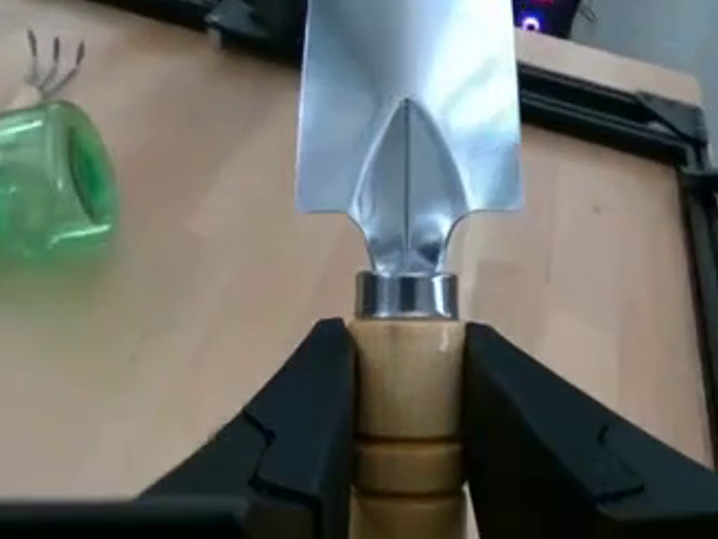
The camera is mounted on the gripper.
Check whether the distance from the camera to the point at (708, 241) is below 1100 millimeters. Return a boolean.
true
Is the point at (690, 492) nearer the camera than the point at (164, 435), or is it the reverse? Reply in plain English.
The point at (690, 492) is closest.
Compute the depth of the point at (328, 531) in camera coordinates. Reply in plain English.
The point at (328, 531) sits about 71 millimeters away.
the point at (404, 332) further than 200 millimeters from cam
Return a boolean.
false
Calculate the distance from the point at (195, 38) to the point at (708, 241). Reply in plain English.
I'd say 461 millimeters.
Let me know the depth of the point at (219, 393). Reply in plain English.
It's about 372 millimeters away.
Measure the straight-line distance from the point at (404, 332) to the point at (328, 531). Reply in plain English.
32 millimeters
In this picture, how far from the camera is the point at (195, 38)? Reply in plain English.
Somewhere near 633 millimeters.
